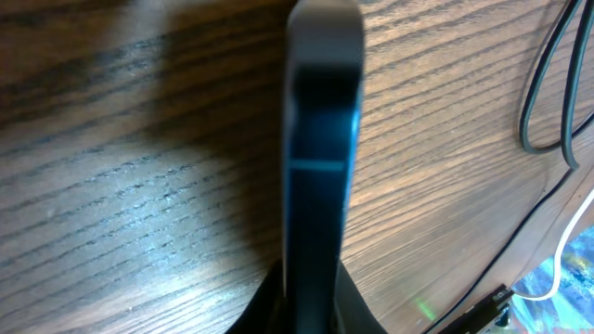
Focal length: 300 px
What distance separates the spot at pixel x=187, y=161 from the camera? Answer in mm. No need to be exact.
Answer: 95
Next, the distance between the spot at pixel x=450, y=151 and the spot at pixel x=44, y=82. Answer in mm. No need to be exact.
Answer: 183
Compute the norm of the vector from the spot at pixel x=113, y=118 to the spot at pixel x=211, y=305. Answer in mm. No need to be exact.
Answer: 99
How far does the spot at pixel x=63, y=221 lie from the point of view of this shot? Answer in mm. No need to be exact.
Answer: 85
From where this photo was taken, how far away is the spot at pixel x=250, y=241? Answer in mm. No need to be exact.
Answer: 129
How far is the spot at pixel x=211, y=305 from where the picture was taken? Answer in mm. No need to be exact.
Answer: 139
